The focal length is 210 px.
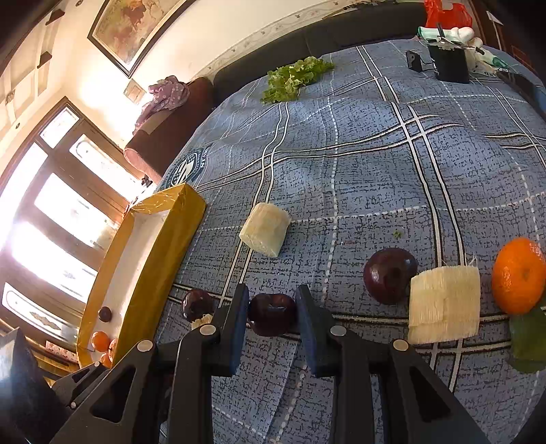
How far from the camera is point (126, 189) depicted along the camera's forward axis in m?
2.661

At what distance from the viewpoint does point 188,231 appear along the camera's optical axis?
0.747ft

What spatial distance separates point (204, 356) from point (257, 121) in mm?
343

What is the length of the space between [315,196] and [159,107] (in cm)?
150.5

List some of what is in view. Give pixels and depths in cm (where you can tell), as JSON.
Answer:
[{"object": "pale block", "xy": [444, 304], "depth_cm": 5.7}, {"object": "green leaf", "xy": [529, 338]}, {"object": "orange", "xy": [519, 275]}, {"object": "dark plum", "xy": [271, 314], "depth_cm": 10.7}]

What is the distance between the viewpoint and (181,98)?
3.694ft

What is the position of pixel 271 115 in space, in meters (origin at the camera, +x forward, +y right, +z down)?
(0.293, 0.002, -0.189)

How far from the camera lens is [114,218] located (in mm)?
2507

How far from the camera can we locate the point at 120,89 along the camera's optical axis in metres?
1.552

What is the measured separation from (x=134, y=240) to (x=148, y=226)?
45mm

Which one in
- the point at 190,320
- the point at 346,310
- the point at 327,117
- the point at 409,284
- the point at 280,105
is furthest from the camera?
the point at 280,105

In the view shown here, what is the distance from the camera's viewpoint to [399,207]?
118 mm

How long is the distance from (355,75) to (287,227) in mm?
304

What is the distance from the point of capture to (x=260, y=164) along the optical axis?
22.8cm

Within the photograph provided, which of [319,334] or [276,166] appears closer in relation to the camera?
[319,334]

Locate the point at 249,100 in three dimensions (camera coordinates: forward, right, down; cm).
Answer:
(42.2, -4.8, -32.1)

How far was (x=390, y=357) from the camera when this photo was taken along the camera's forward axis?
0.059m

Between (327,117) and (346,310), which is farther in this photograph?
(327,117)
